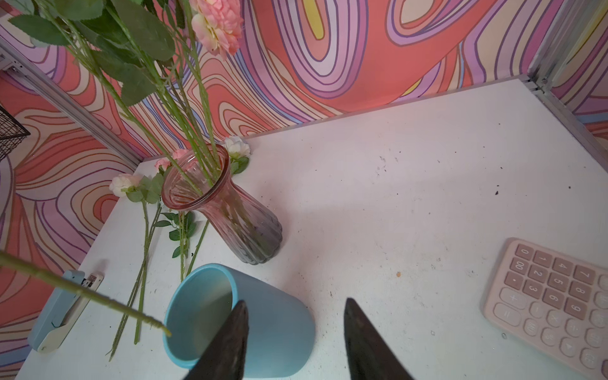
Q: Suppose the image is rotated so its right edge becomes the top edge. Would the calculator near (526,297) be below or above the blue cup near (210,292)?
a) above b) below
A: a
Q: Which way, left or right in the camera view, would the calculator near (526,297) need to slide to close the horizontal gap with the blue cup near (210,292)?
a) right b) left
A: b
